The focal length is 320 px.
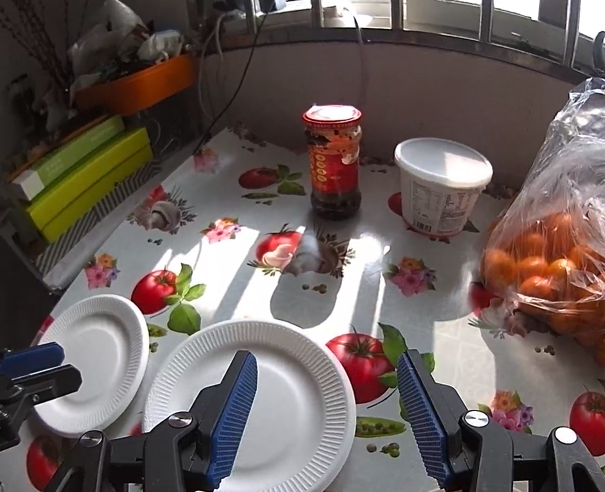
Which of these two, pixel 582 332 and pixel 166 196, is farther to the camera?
pixel 166 196

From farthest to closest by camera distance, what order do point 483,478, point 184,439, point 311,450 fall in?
point 311,450, point 184,439, point 483,478

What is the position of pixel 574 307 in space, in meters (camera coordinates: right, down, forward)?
(0.255, 0.051, 0.212)

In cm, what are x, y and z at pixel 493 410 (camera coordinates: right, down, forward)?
(15.8, 13.4, 20.3)

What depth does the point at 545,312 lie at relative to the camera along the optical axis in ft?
0.788

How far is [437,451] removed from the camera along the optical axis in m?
0.063

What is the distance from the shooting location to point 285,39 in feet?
1.643

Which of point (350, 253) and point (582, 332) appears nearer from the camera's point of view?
point (582, 332)

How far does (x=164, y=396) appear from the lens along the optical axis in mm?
236

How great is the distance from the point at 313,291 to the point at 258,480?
0.190 m

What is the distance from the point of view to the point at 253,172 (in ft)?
1.741

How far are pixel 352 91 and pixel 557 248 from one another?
41.0 cm

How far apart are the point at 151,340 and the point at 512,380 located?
35.8 centimetres

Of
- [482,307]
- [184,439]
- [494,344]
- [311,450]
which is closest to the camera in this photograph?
[184,439]

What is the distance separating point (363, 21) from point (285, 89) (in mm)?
196

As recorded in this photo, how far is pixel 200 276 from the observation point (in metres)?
0.357

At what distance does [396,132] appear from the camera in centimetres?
51.1

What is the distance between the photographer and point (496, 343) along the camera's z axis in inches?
9.76

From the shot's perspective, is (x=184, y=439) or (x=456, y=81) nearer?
(x=184, y=439)

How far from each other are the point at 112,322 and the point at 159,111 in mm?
468

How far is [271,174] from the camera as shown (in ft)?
1.706

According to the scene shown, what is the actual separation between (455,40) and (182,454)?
21.77 inches

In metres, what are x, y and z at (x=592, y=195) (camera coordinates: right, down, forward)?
(0.253, -0.053, 0.190)
